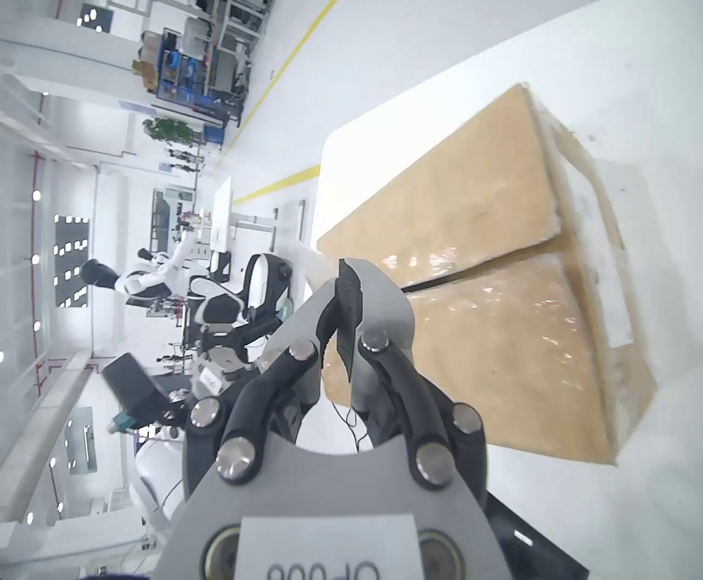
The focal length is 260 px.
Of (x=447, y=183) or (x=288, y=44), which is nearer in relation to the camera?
(x=447, y=183)

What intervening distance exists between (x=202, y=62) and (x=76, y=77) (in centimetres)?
229.0

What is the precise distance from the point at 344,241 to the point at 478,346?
211mm

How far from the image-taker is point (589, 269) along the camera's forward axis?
134mm

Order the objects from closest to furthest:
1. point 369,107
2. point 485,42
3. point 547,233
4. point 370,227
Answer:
point 547,233 < point 370,227 < point 485,42 < point 369,107

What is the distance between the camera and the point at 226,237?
6.427 feet

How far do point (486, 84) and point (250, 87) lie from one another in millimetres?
5210

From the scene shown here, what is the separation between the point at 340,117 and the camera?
185.8 centimetres

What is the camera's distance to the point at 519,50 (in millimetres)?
304

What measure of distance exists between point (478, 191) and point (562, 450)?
17.1 centimetres

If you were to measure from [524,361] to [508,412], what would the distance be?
36mm

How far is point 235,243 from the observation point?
435.5 centimetres

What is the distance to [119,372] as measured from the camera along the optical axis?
248 mm

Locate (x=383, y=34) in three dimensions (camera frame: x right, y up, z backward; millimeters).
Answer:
(240, 1458, -1482)

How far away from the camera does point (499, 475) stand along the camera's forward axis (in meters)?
0.31

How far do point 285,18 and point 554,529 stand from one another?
4495 mm

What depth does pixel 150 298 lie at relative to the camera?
1831 millimetres

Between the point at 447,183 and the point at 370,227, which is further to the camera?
the point at 370,227

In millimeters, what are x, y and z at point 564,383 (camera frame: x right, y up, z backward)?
(122, -57, -136)

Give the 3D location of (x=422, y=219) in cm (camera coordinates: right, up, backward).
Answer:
(7.0, 5.3, -23.5)

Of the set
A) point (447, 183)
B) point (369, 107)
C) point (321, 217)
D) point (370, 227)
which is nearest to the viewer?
point (447, 183)

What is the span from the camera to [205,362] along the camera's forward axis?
0.33 m

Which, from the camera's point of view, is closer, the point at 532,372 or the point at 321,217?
the point at 532,372
